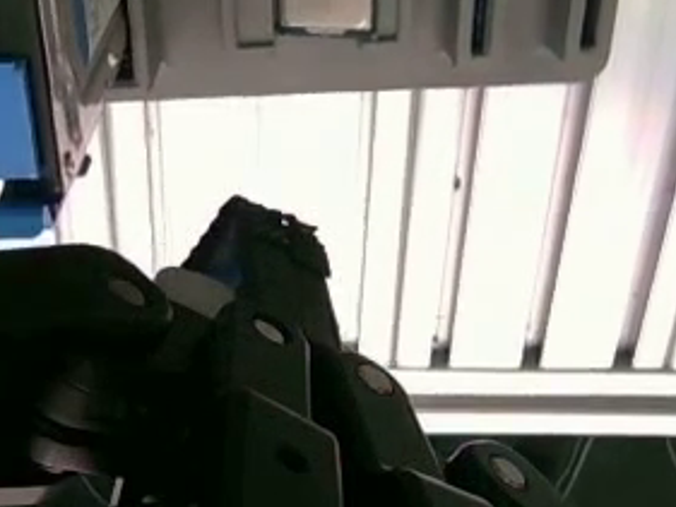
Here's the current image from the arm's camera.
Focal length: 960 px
How far back is pixel (540, 275) relative to pixel (193, 440), as seen by the camera? -> 12.3 inches
How far back is pixel (583, 448) relative to pixel (532, 318), as seen by the camera? -> 43.5 inches
What distance is pixel (63, 308) from the camera at? -> 4.0 inches
depth from camera for pixel (205, 469) -> 3.6 inches
How far into the scene is pixel (138, 380), counting from the camera? -> 4.3 inches
What is the direct line distance between pixel (205, 469) and pixel (532, 318)? -> 13.7 inches
How far is pixel (193, 440) to pixel (138, 380)? -> 0.4 inches
